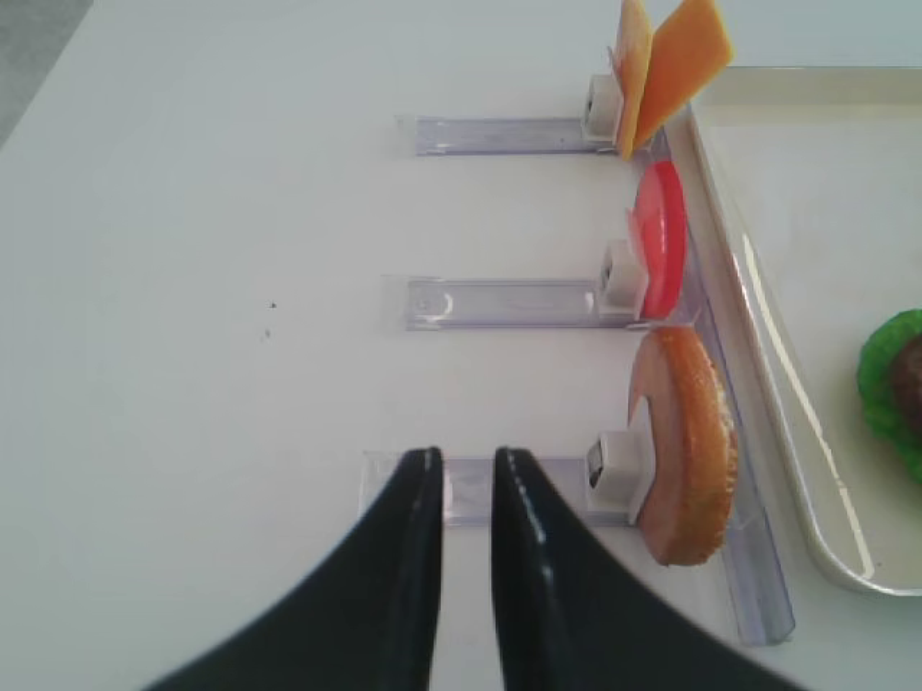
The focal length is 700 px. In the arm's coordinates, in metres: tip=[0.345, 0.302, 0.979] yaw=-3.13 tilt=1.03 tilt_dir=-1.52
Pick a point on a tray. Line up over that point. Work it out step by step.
Tray: at (811, 150)
Where the gripper would land: (488, 686)
Error right in the image ≈ 0.203 m
Error up in the image ≈ 0.288 m
Image right, in the arm's axes = (cos(yaw), sin(yaw)) = (cos(-3.13), sin(-3.13)) = (-1.000, -0.012)
Image up, in the arm's axes = (-sin(yaw), cos(yaw)) = (0.012, -1.000)
Move = error right * image right + error up * image up = 0.203 * (-1.000, -0.012) + 0.288 * (0.012, -1.000) = (-0.200, -0.290) m
Goal = tip + move = (0.345, 0.302) + (-0.200, -0.290) = (0.145, 0.012) m
Distance to move = sqrt((-0.200)^2 + (-0.290)^2) = 0.352 m
Lined up to begin with (within 0.02 m)? 0.352 >= 0.02, so no
